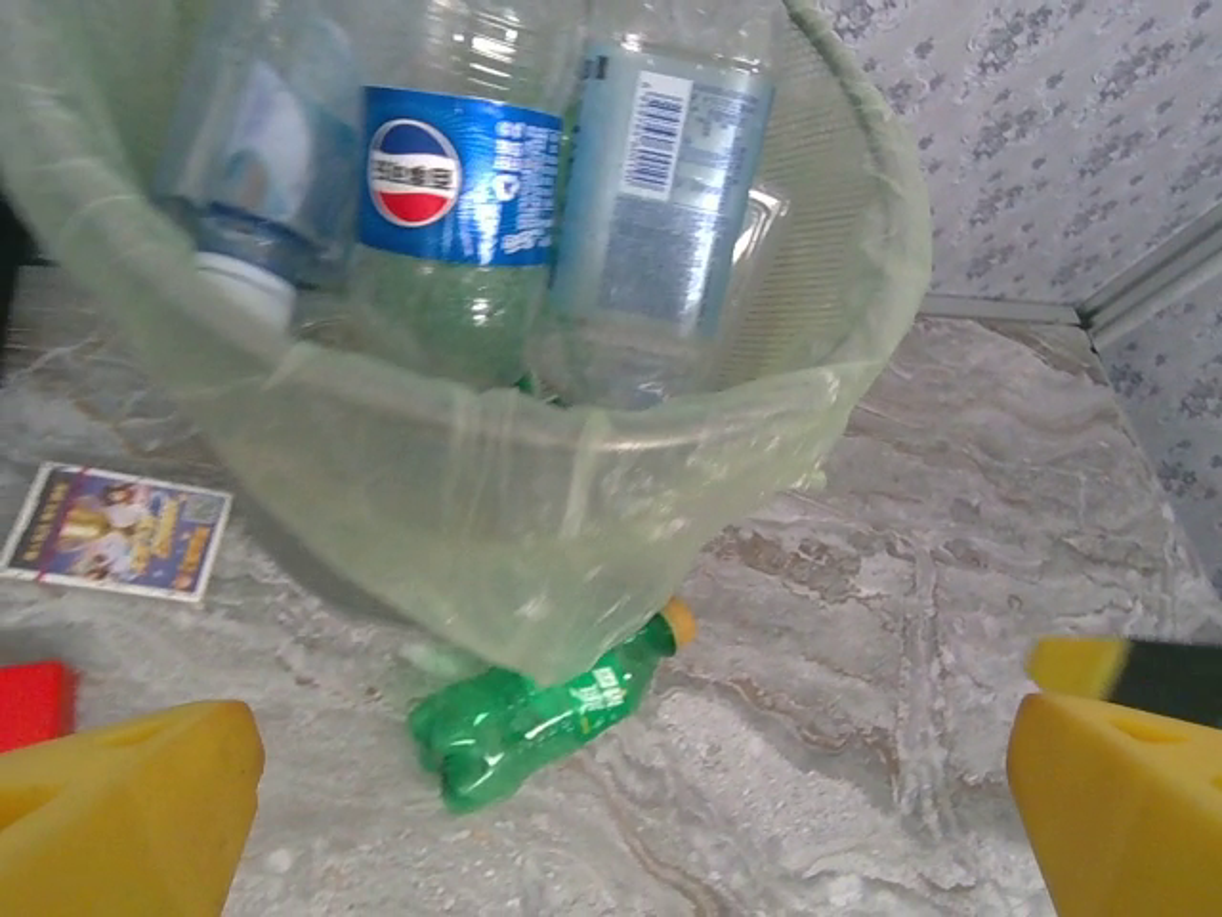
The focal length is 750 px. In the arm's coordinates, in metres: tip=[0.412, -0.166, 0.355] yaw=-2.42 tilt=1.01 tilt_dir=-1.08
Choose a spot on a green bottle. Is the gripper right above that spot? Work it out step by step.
Green bottle: at (493, 726)
Going straight down, the gripper lands at: (398, 850)
Gap right in the image ≈ 0.032 m
Gap up in the image ≈ 0.052 m
Image right, in the arm's axes = (cos(yaw), sin(yaw)) = (cos(-2.42), sin(-2.42)) = (-0.751, -0.661)
Image up, in the arm's axes = (-sin(yaw), cos(yaw)) = (0.661, -0.751)
Move = gap right * image right + gap up * image up = 0.032 * (-0.751, -0.661) + 0.052 * (0.661, -0.751) = (0.010, -0.060) m
Goal = tip + move = (0.412, -0.166) + (0.010, -0.060) = (0.422, -0.226) m
Length of the move = sqrt(0.010^2 + (-0.060)^2) = 0.061 m
Lined up (within 0.02 m)? 0.061 >= 0.02, so no
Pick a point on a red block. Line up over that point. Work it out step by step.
Red block: at (35, 692)
Going straight down, the gripper lands at: (398, 850)
Gap right in the image ≈ -0.164 m
Gap up in the image ≈ 0.055 m
Image right, in the arm's axes = (cos(yaw), sin(yaw)) = (cos(-2.42), sin(-2.42)) = (-0.751, -0.661)
Image up, in the arm's axes = (-sin(yaw), cos(yaw)) = (0.661, -0.751)
Move = gap right * image right + gap up * image up = -0.164 * (-0.751, -0.661) + 0.055 * (0.661, -0.751) = (0.160, 0.067) m
Goal = tip + move = (0.412, -0.166) + (0.160, 0.067) = (0.572, -0.099) m
Length of the move = sqrt(0.160^2 + 0.067^2) = 0.173 m
Lined up before the move (within 0.02 m)? 0.173 >= 0.02, so no
